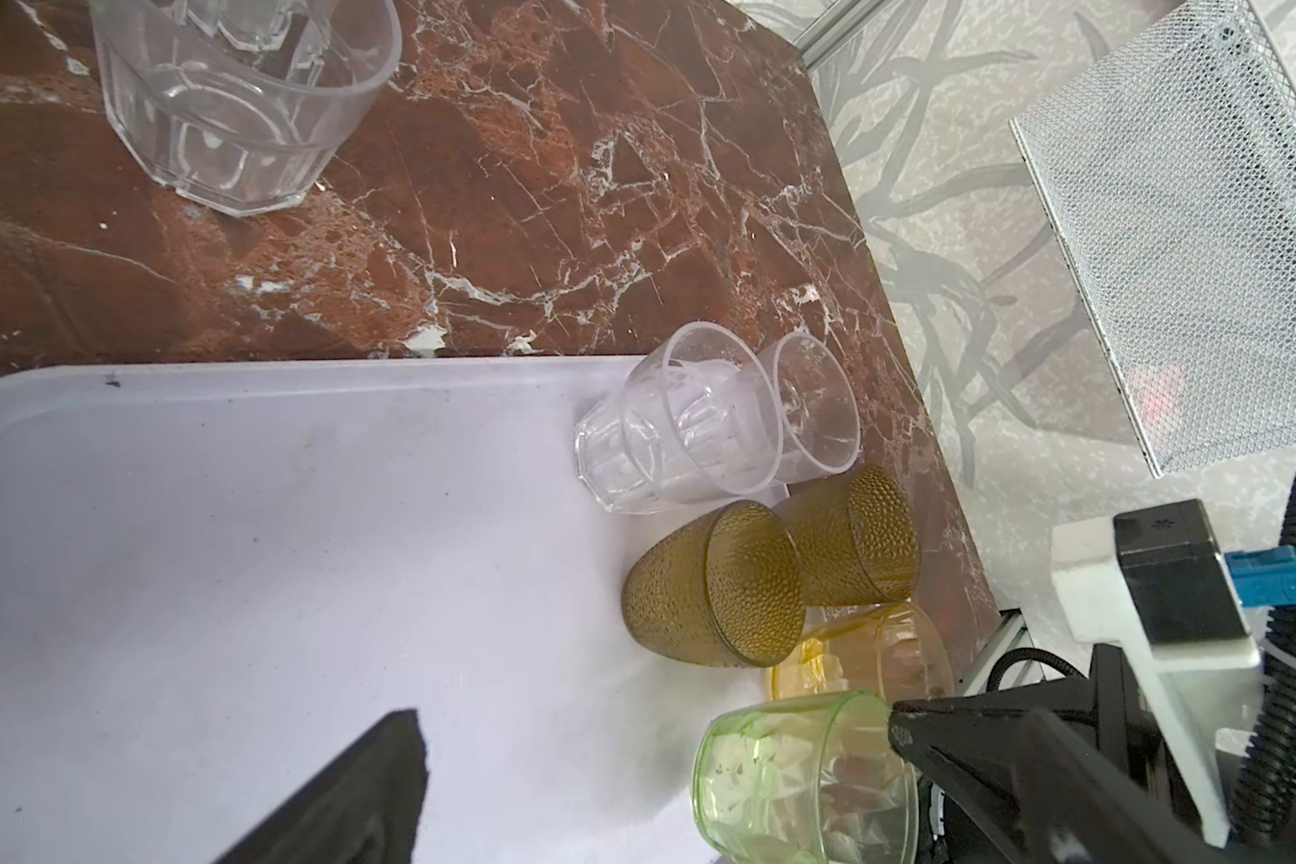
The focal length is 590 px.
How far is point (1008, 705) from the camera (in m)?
0.233
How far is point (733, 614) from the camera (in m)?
0.264
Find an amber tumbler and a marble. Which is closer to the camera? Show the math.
Amber tumbler: at (712, 605), depth ≈ 25.7 cm
Marble: at (579, 188), depth ≈ 39.6 cm
Depths: 25.7 < 39.6
Answer: amber tumbler
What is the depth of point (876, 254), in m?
0.780
